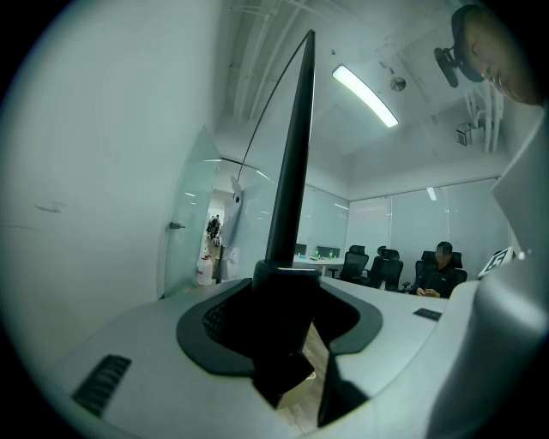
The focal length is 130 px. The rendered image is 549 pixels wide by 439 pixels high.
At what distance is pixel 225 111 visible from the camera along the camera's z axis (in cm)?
207.0

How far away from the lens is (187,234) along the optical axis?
163.1 cm

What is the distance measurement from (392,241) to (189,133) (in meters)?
3.55

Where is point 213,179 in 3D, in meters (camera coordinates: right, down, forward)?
(-1.048, -0.634, 2.079)

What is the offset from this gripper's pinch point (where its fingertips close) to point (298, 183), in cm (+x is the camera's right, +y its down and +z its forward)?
(1.3, -8.0, -0.5)

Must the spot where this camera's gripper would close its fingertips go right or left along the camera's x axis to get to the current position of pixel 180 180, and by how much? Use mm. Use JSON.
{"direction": "left", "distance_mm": 1079}

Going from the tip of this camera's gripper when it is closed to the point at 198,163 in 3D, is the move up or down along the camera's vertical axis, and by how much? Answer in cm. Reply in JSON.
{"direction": "up", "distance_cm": 77.8}

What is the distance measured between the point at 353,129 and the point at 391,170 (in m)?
1.17

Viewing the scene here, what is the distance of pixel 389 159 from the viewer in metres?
2.13

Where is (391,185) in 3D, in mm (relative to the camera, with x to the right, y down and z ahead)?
(2374, -619, 2054)

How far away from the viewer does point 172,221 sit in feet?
4.20

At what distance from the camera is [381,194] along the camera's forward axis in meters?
2.25

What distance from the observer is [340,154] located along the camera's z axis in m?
3.00

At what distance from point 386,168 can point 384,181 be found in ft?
1.00

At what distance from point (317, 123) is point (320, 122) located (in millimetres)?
60

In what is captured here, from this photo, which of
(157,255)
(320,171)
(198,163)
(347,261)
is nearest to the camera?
(157,255)

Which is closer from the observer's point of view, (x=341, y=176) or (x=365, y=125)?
(x=365, y=125)

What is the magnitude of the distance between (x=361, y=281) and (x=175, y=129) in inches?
125.44

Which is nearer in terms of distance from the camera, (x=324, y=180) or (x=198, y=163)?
(x=198, y=163)

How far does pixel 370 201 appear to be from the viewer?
252.6cm

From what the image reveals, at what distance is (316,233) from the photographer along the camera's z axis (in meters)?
2.70

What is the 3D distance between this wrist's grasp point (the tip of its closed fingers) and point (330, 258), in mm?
2857

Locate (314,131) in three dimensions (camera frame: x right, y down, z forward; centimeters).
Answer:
(89.6, -187.8, 250.9)

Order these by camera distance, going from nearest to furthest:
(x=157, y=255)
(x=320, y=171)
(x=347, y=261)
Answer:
(x=157, y=255) < (x=347, y=261) < (x=320, y=171)

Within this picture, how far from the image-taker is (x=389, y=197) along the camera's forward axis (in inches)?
84.02

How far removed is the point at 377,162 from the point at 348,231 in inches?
70.27

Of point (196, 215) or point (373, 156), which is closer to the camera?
point (196, 215)
